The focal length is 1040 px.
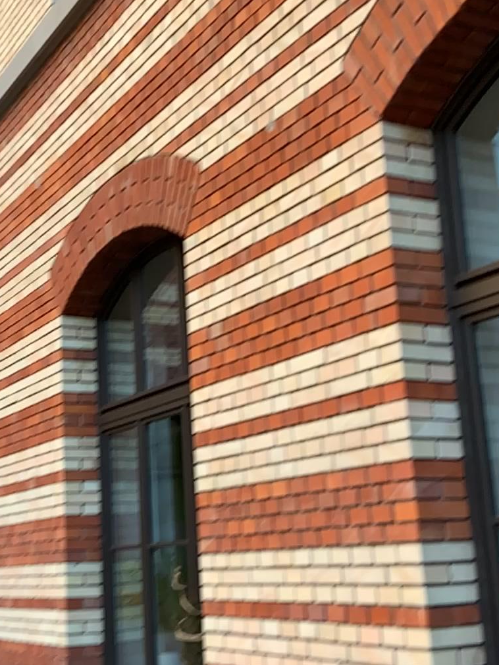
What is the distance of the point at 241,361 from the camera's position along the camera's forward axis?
4649 mm

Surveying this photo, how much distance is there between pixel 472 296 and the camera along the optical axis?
12.8ft

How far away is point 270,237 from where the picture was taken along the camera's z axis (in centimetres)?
453

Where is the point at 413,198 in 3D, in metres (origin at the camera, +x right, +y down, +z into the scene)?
(0.61, -0.50, 3.93)

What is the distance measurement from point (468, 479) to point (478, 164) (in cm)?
127

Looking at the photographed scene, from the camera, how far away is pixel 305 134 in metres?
4.43

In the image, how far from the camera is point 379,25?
4.05 metres

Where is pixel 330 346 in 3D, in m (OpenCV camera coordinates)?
(0.31, 0.06, 4.12)

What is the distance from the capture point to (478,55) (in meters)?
3.87

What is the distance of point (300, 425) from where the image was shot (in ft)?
13.9

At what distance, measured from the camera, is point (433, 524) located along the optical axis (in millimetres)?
3689

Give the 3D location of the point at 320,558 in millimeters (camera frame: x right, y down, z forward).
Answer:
(271, 872, 4054)

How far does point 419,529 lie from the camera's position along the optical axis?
3681 millimetres
